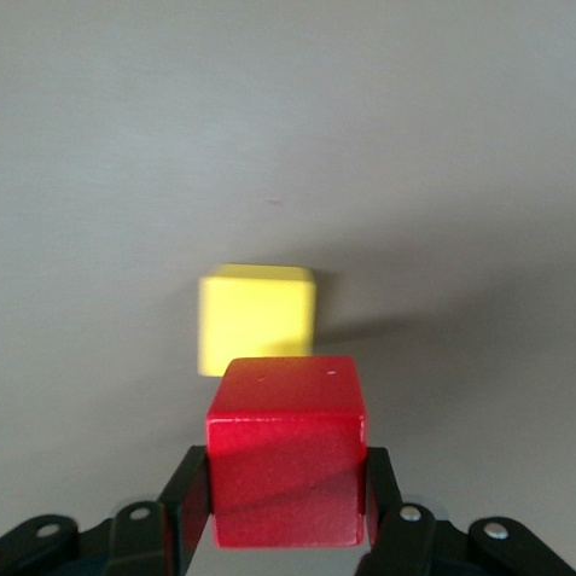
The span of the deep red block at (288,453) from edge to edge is 0.050 meters.
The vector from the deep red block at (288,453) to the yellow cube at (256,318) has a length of 0.097 meters.
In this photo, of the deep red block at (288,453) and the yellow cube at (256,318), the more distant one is the yellow cube.
